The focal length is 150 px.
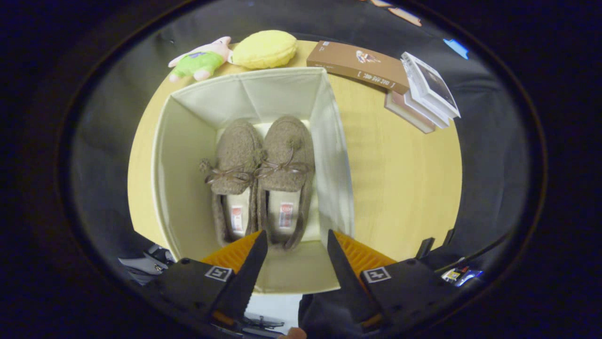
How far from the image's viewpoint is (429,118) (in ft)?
0.946

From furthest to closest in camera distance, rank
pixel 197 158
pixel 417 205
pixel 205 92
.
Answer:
pixel 417 205 → pixel 197 158 → pixel 205 92

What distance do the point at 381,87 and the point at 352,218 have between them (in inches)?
16.45

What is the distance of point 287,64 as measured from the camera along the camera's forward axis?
0.304 meters

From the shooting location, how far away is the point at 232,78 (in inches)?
5.05

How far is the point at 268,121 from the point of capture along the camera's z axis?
26.1 centimetres

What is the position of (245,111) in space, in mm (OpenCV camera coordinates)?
(-93, -117, 213)

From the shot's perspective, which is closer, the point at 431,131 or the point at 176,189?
the point at 176,189

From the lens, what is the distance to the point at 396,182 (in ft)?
1.035

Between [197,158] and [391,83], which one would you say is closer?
[197,158]

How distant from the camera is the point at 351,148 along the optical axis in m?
0.310

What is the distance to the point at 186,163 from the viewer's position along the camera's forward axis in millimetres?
175

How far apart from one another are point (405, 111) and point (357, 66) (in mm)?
179

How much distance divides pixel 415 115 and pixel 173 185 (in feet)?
1.705

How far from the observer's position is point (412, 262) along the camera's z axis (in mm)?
60

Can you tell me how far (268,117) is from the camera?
248mm

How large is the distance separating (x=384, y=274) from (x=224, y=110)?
280 mm

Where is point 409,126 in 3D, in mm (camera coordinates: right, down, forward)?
(286, -153, 328)

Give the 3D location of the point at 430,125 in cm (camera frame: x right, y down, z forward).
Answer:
(34.8, -16.0, 29.6)

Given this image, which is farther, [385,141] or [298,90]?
[385,141]

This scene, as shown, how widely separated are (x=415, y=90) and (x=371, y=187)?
0.322 metres

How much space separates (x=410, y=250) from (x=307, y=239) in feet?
1.068

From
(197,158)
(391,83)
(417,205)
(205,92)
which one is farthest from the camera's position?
(417,205)
